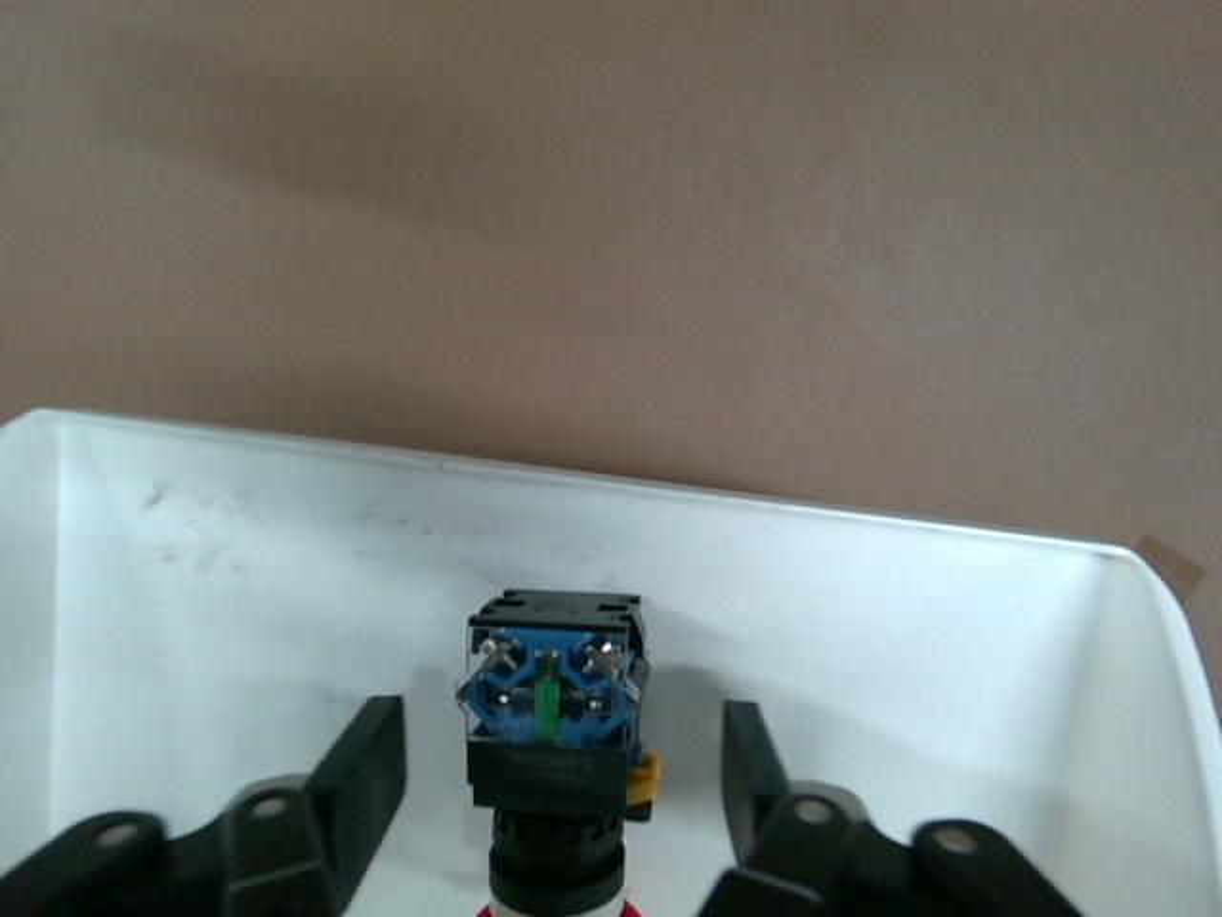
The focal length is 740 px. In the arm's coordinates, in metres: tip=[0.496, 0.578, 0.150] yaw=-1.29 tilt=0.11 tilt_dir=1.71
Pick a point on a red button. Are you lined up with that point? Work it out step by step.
Red button: pixel (554, 717)
Spot straight below the gripper: (567, 730)
Error right in the image ≈ 0.001 m
Error up in the image ≈ 0.012 m
Image right, in the arm's axes = (cos(yaw), sin(yaw)) = (cos(-1.29), sin(-1.29)) = (0.277, -0.961)
Image up, in the arm's axes = (-sin(yaw), cos(yaw)) = (0.961, 0.277)
Move = error right * image right + error up * image up = 0.001 * (0.277, -0.961) + 0.012 * (0.961, 0.277) = (0.012, 0.002) m
Target = tip + move = (0.496, 0.578) + (0.012, 0.002) = (0.508, 0.580) m
Distance to move = sqrt(0.012^2 + 0.002^2) = 0.012 m
Lined up (within 0.02 m)? 0.012 < 0.02, so yes
